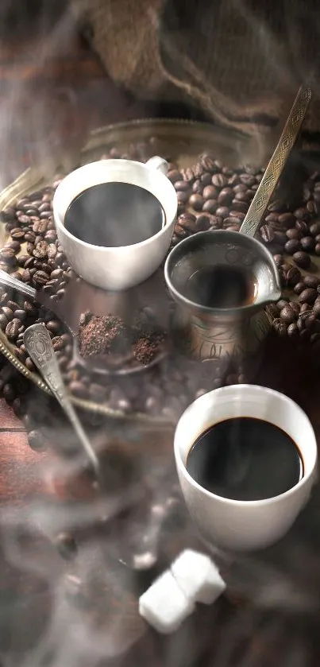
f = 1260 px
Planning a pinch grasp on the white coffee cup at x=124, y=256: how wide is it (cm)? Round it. 6
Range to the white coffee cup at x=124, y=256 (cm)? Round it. 58
